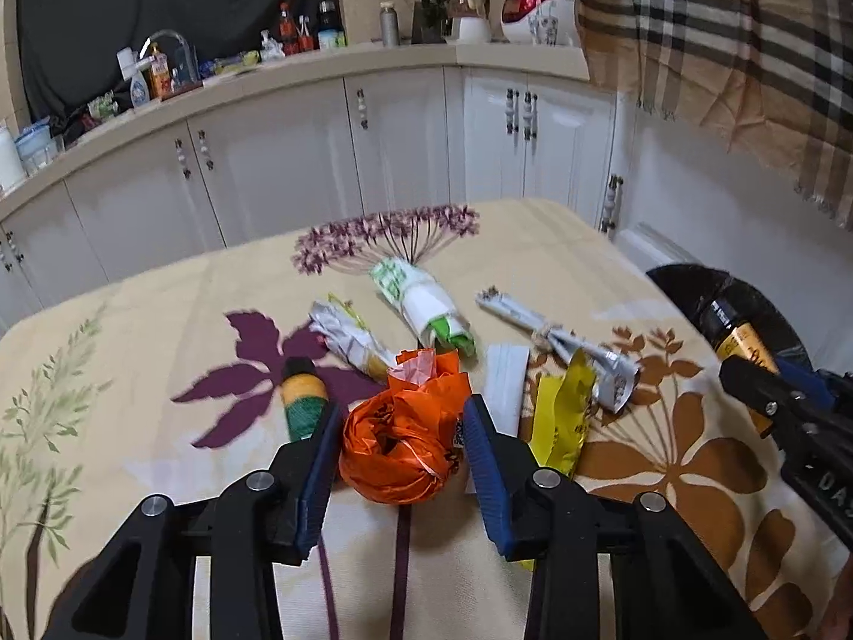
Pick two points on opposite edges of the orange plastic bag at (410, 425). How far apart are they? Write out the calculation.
Real size ≈ 3.3 cm
Endpoints: (351, 412), (454, 435)
Size in the image = sqrt((454 - 351)^2 + (435 - 412)^2) = 106 px
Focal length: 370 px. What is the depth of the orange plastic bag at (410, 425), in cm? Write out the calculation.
Depth = focal length * real size / size in the image = 370 * 3.3 / 106 = 11.5 cm
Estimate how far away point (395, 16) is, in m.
1.075
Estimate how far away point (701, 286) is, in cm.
36.8
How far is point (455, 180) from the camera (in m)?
1.142
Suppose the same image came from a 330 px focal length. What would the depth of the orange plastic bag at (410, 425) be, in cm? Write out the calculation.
Depth = focal length * real size / size in the image = 330 * 3.3 / 106 = 10.3 cm
